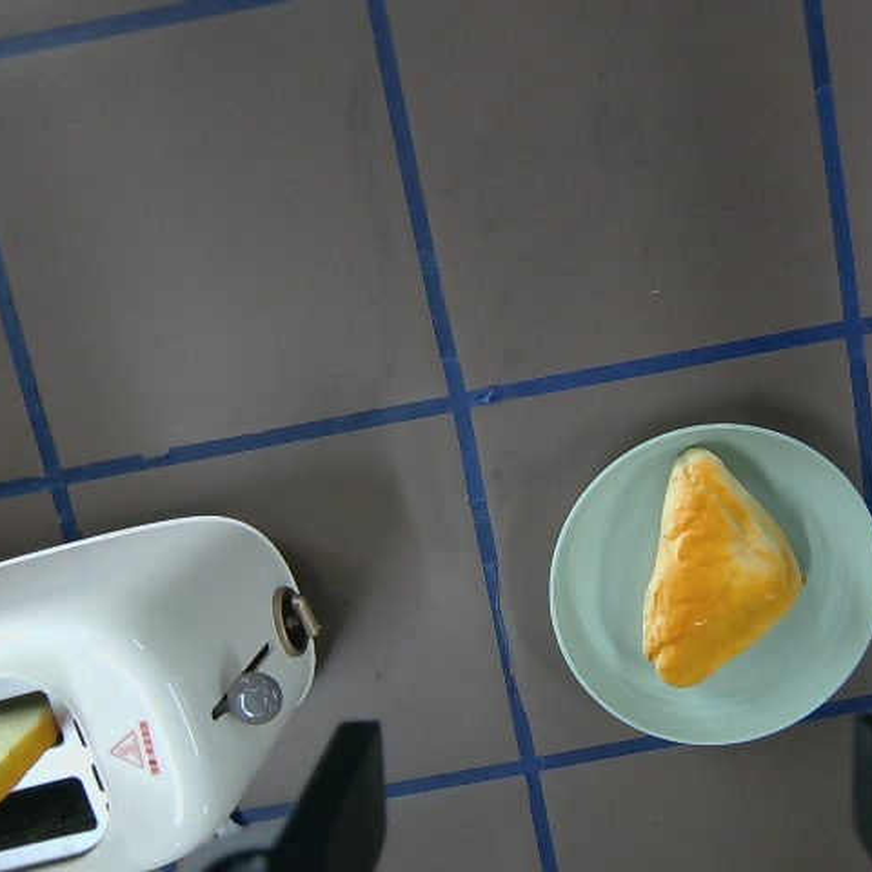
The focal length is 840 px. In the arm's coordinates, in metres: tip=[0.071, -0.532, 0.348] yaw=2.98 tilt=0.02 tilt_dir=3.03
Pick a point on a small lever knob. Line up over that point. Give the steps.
Small lever knob: pixel (255, 698)
Going straight down, the gripper lands at: (558, 467)
Gap right in the picture ~ -0.142 m
Gap up in the picture ~ -0.082 m
Picture right, in the arm's axes = (cos(yaw), sin(yaw)) = (cos(2.98), sin(2.98)) = (-0.987, 0.161)
Picture up, in the arm's axes = (-sin(yaw), cos(yaw)) = (-0.161, -0.987)
Move = gap right * picture right + gap up * picture up = -0.142 * (-0.987, 0.161) + (-0.082) * (-0.161, -0.987) = (0.153, 0.058) m
Target = tip + move = (0.071, -0.532) + (0.153, 0.058) = (0.224, -0.474) m
Distance to move = sqrt(0.153**2 + 0.058**2) = 0.164 m
Lined up before moving (within 0.02 m)? 0.164 >= 0.02, so no
